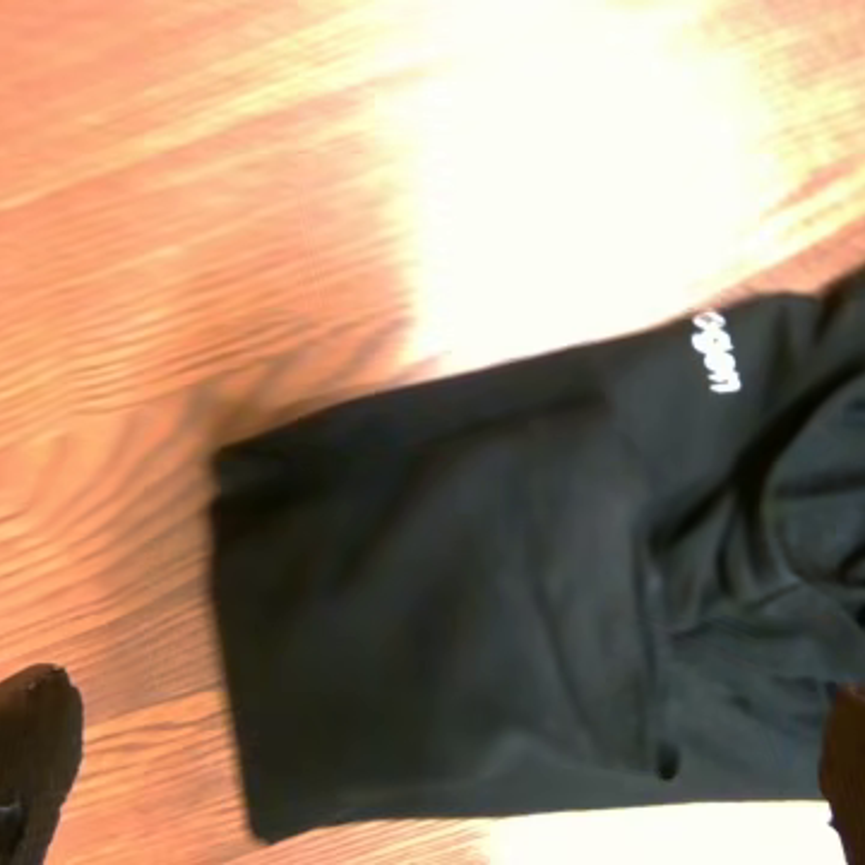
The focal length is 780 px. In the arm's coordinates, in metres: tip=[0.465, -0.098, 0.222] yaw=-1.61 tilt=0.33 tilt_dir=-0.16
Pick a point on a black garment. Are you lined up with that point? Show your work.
Black garment: at (577, 553)
Spot straight below the gripper: (429, 461)
Gap right in the image: about 0.052 m
Gap up in the image: about -0.031 m
Image right, in the arm's axes = (cos(yaw), sin(yaw)) = (cos(-1.61), sin(-1.61)) = (-0.039, -0.999)
Image up, in the arm's axes = (-sin(yaw), cos(yaw)) = (0.999, -0.039)
Move = gap right * image right + gap up * image up = 0.052 * (-0.039, -0.999) + (-0.031) * (0.999, -0.039) = (-0.033, -0.051) m
Goal = tip + move = (0.465, -0.098) + (-0.033, -0.051) = (0.432, -0.149) m
Length of the move = sqrt((-0.033)^2 + (-0.051)^2) = 0.061 m
Lined up (within 0.02 m)? 0.061 >= 0.02, so no
